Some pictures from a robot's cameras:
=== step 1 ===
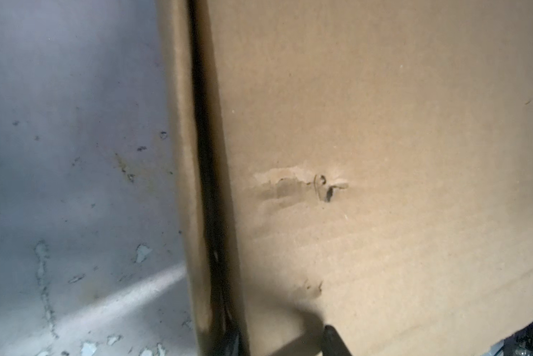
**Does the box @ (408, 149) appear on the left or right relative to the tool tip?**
Right

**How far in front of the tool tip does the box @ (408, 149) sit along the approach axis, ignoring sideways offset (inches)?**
Roughly 1.4 inches

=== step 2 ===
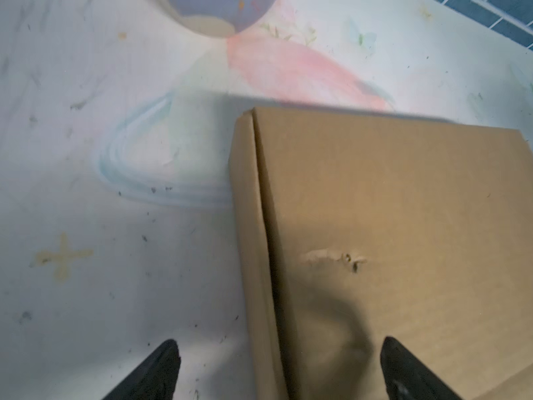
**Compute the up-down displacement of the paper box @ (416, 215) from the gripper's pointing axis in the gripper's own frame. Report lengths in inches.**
Up 1.0 inches

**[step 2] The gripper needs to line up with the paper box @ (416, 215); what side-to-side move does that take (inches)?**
Right 3.5 inches

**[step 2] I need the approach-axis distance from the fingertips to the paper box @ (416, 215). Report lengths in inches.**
Roughly 2.5 inches

